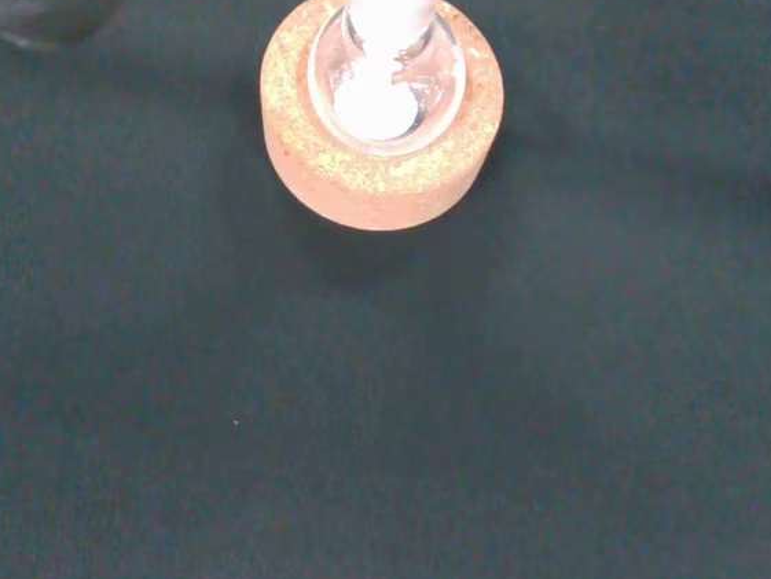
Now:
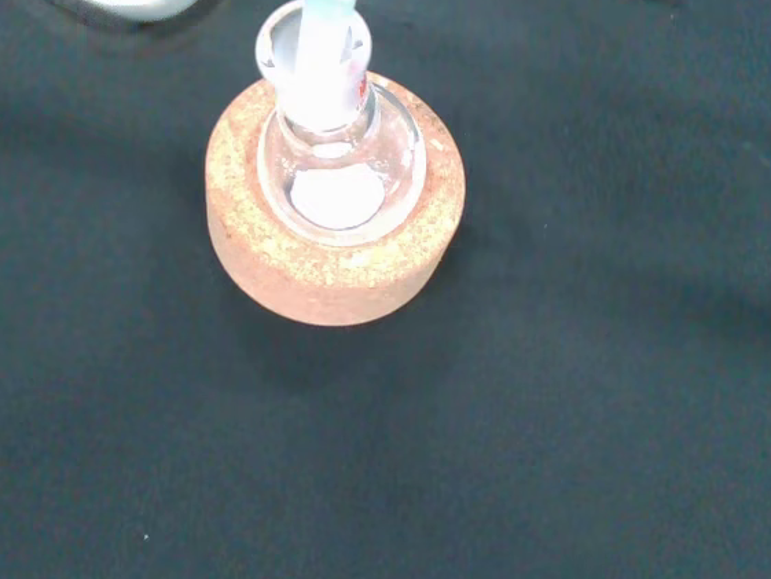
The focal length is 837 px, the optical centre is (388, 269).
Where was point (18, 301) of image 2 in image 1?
[103, 223]
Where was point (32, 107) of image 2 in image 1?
[94, 43]
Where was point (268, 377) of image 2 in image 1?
[331, 280]
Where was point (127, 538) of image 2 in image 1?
[219, 424]
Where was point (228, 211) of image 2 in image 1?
[284, 129]
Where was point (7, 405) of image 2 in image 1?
[104, 315]
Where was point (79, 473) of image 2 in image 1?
[172, 371]
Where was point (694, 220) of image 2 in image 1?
[728, 109]
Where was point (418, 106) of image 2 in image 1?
[455, 16]
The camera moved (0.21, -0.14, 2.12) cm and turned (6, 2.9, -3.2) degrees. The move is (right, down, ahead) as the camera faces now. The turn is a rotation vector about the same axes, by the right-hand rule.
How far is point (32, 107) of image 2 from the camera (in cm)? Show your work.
Same point in image 1: (94, 43)
Lens distortion: small
Without the rotation = (94, 43) rotated by (-6, -2.9, 3.2) degrees = (64, 114)
Parallax in x = 64 - 32 = 32 px
Pixels from centre = 64 - 388 = -324 px
Depth = (focal length * move right - pixels from centre * move ahead) / parallax = (837 * 0.21 - (-324) * 2.12) / 32 = (175.77 - (-686.88)) / 32 = 862.65 / 32 = 27.0 cm
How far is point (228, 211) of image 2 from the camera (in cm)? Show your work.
Same point in image 1: (284, 129)
Lens distortion: small
Without the rotation = (284, 129) rotated by (-6, -2.9, 3.2) degrees = (248, 210)
Parallax in x = 248 - 228 = 20 px
Pixels from centre = 248 - 388 = -140 px
Depth = (focal length * move right - pixels from centre * move ahead) / parallax = (837 * 0.21 - (-140) * 2.12) / 20 = (175.77 - (-296.8)) / 20 = 472.57 / 20 = 23.6 cm
